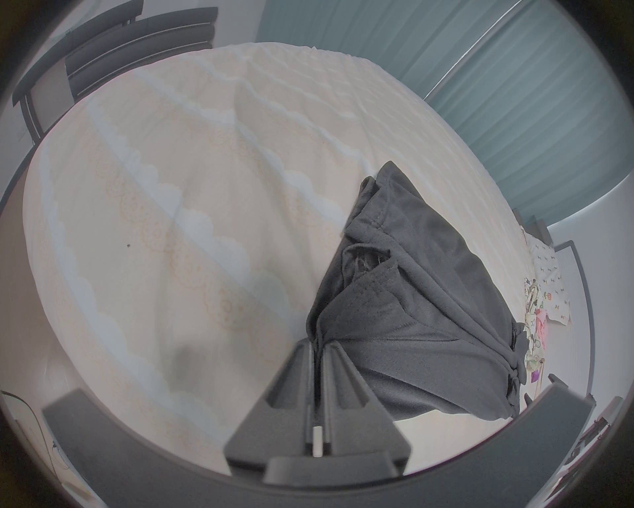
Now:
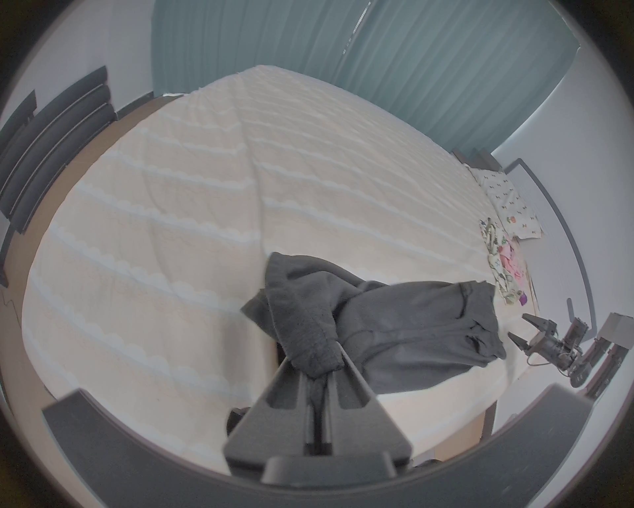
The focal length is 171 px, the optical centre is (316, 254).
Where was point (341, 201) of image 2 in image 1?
[436, 179]
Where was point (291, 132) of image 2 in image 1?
[395, 111]
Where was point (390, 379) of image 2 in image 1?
[453, 375]
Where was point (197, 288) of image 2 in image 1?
[286, 157]
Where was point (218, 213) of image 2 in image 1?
[328, 121]
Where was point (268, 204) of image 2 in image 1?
[376, 141]
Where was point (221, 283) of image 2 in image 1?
[317, 167]
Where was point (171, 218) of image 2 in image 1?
[277, 103]
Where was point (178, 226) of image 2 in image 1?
[283, 110]
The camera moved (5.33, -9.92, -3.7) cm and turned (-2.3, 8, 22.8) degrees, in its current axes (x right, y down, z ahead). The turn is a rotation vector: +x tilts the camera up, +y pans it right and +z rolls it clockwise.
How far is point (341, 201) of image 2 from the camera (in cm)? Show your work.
Same point in image 1: (436, 179)
Lens distortion: too large to triangulate
Depth by eye: about 27.7 cm
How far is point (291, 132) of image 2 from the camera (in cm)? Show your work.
Same point in image 1: (395, 111)
Lens distortion: too large to triangulate
Depth by eye: about 33.3 cm
